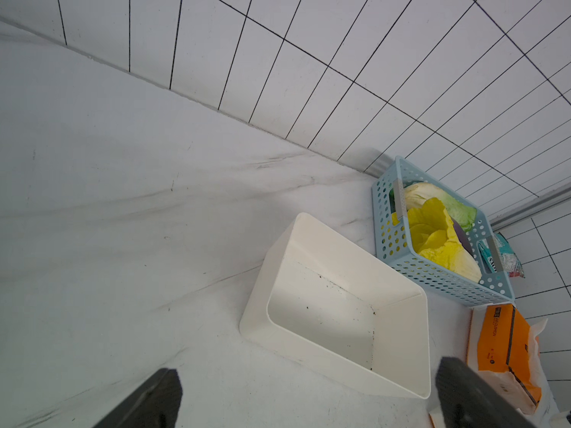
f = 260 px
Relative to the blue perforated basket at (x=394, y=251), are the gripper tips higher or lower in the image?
lower
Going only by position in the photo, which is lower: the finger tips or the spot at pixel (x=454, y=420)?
the spot at pixel (x=454, y=420)
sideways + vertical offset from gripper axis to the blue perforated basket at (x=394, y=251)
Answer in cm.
16.7 cm right / 13.4 cm down
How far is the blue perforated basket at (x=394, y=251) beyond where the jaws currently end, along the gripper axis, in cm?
30.6 cm
